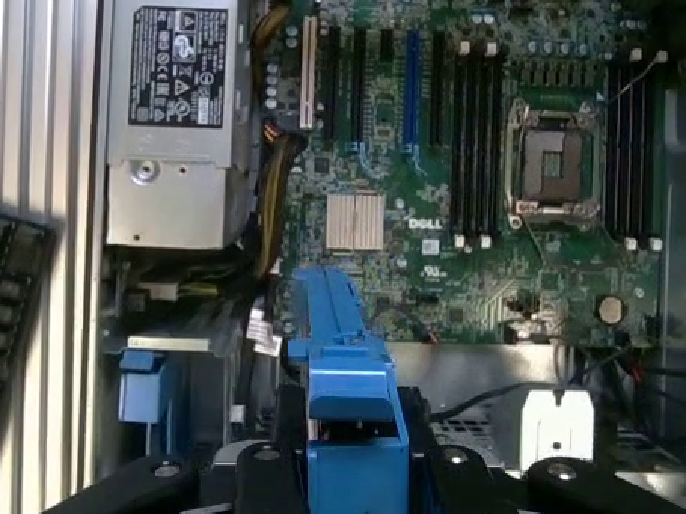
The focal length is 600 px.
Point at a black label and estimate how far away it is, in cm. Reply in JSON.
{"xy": [177, 74], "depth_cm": 31.8}
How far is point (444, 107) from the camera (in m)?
0.47
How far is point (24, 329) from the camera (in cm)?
46.5
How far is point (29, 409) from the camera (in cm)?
48.0
